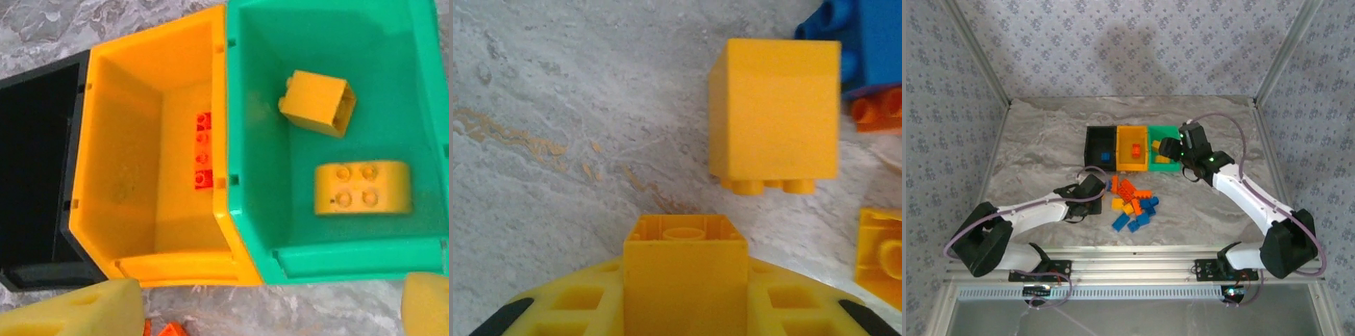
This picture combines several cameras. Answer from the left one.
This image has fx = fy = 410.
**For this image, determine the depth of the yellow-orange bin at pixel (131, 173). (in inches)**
12.5

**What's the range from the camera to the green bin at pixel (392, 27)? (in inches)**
11.1

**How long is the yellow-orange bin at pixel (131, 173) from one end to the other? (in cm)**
18.1

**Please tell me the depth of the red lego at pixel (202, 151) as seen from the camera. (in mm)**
311

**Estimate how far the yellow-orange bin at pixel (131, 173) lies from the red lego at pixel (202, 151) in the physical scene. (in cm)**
6.0

